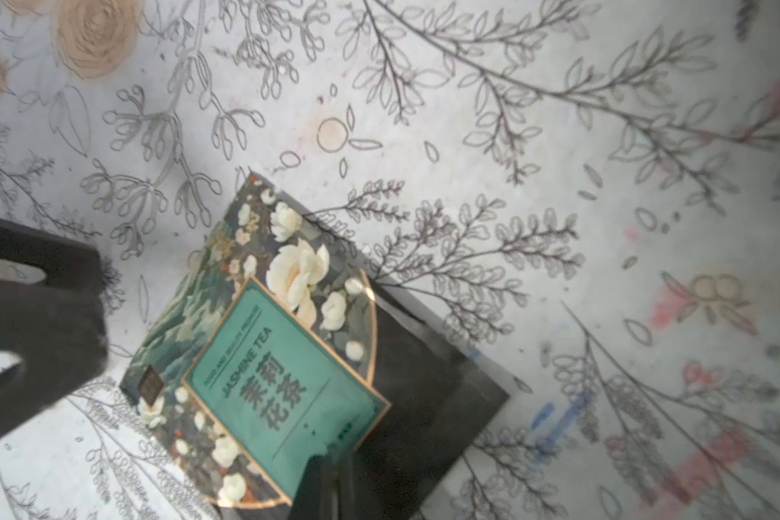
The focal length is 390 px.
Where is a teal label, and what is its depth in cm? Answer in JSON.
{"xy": [271, 381], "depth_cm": 10.9}
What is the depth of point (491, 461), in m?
0.096
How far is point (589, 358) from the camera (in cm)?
9.0
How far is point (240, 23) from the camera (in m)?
0.119
